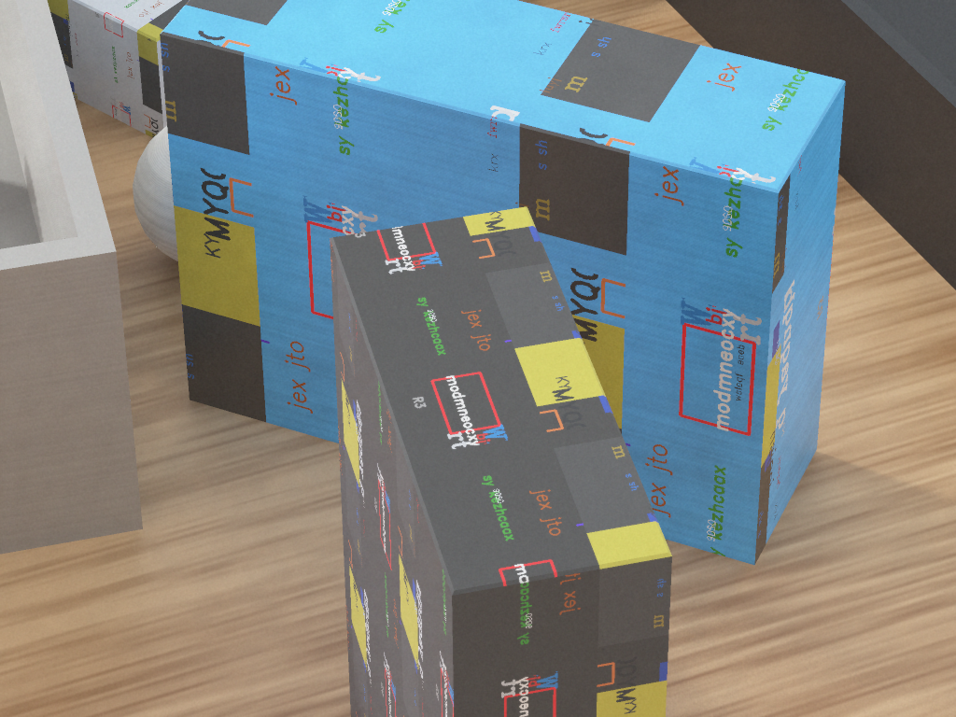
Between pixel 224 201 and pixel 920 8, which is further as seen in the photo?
pixel 920 8

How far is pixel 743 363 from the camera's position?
1.09 meters

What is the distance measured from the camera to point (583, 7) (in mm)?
1391

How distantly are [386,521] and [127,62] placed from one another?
0.42 metres

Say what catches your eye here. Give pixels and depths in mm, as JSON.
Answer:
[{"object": "box", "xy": [610, 179], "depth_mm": 1069}]

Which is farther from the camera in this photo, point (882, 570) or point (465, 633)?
point (882, 570)

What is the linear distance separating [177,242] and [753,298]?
8.19 inches

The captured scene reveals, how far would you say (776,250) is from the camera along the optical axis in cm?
106.1

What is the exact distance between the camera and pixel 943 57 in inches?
53.49

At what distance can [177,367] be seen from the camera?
48.27 inches

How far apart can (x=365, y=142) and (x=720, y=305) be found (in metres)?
0.12

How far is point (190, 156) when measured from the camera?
1.14 metres

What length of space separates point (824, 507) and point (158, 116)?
12.36 inches

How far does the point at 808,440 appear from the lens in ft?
3.85

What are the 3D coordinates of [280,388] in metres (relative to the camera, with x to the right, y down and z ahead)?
(-0.068, 0.010, 1.189)

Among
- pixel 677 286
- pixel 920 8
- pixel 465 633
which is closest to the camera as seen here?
pixel 465 633

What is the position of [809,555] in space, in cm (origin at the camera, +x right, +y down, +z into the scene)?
(11.0, 6.6, 115.2)

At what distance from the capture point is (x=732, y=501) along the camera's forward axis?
113.3 cm
